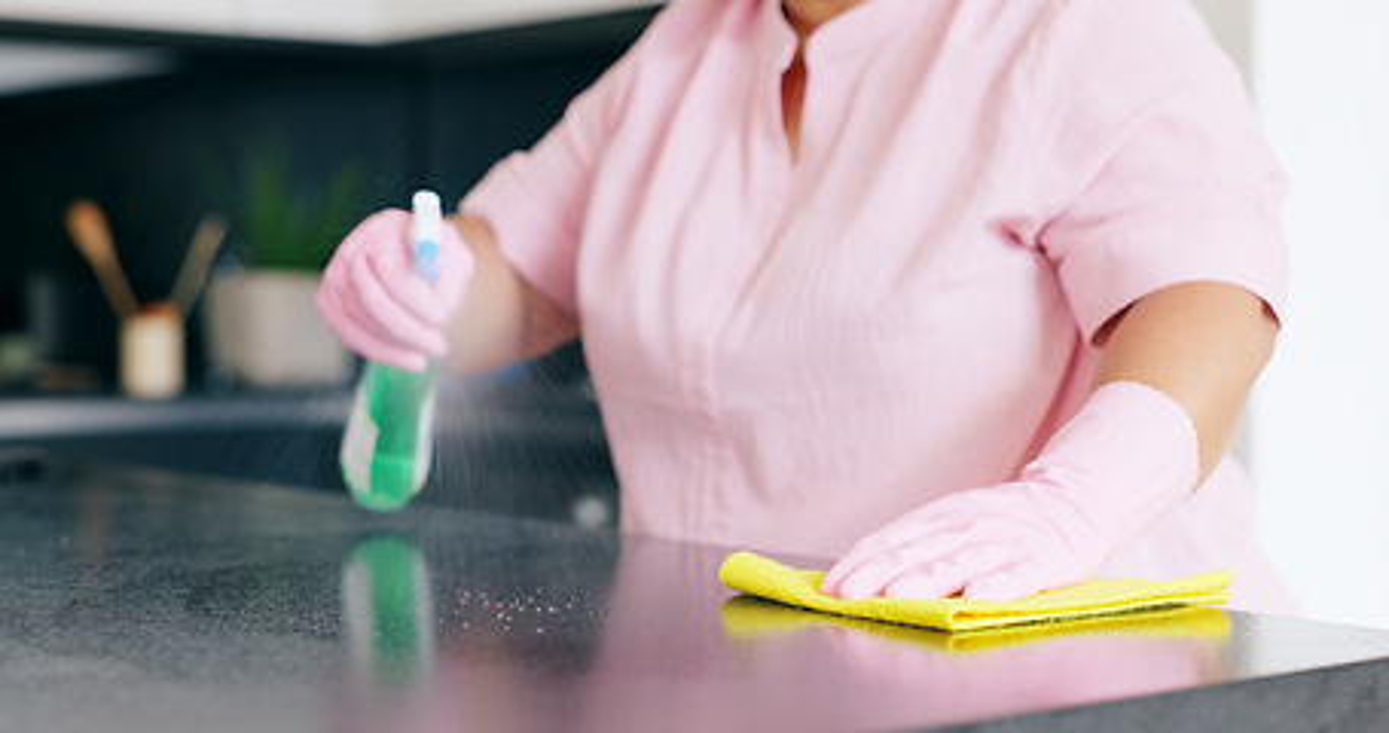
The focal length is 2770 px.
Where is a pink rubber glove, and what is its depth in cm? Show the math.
Pixel: (1039, 511)
Edge pixels: (828, 594), (1195, 435)
Size in pixels = sqrt((1195 - 828)**2 + (594 - 435)**2) = 400 px
Real size ~ 23.1 cm
Depth = focal length * real size / size in pixels = 2770 * 23.1 / 400 = 160.0 cm
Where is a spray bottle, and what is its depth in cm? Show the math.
Pixel: (395, 401)
Edge pixels: (377, 508), (431, 193)
Size in pixels = sqrt((431 - 377)**2 + (508 - 193)**2) = 320 px
Real size ~ 23.2 cm
Depth = focal length * real size / size in pixels = 2770 * 23.2 / 320 = 200.8 cm
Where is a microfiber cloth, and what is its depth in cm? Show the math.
Pixel: (963, 609)
Edge pixels: (718, 578), (1219, 603)
Size in pixels = sqrt((1219 - 718)**2 + (603 - 578)**2) = 502 px
Real size ~ 27.8 cm
Depth = focal length * real size / size in pixels = 2770 * 27.8 / 502 = 153.4 cm
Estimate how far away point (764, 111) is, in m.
2.05
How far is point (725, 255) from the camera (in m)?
2.03
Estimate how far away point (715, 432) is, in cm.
203.7
